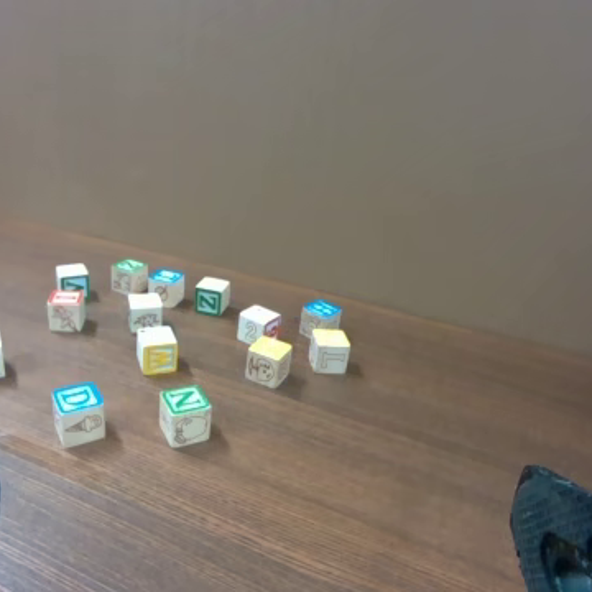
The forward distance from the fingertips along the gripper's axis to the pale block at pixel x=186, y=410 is 233 mm.
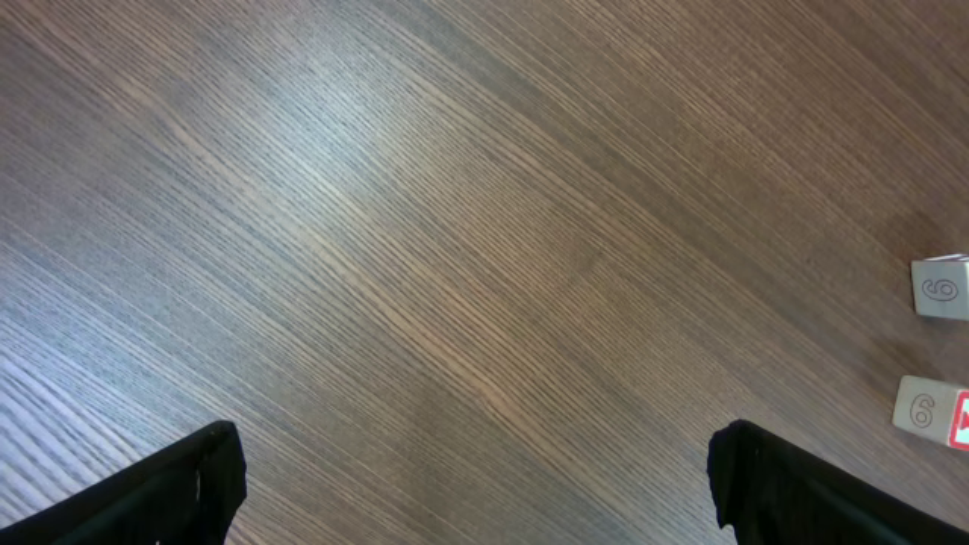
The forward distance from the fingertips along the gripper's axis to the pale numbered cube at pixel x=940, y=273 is 158 mm.
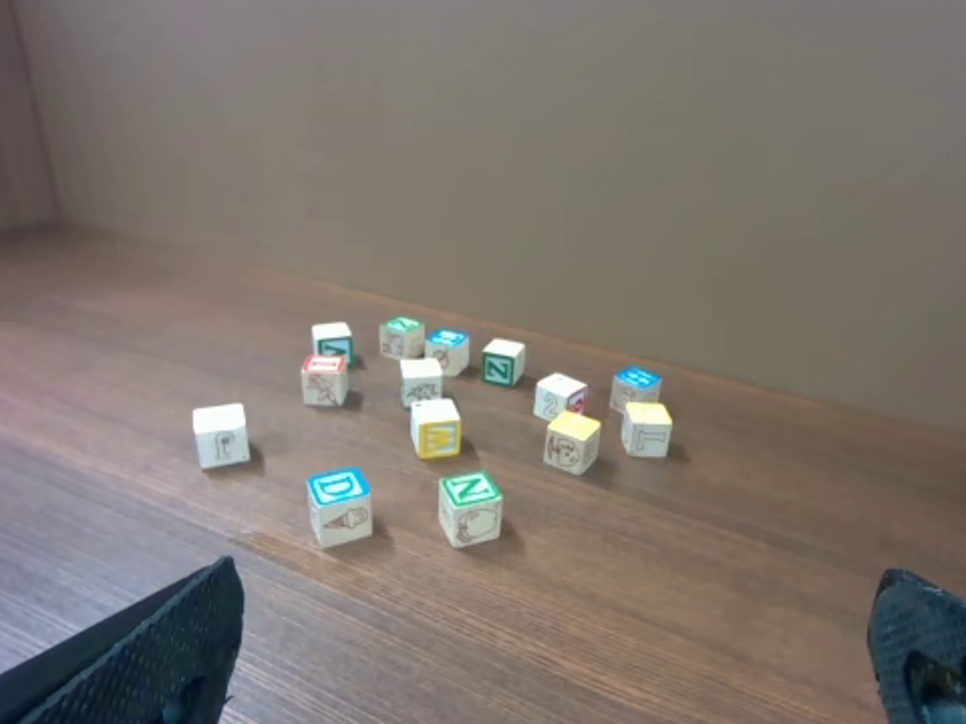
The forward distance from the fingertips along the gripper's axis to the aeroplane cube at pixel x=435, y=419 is 321 mm.
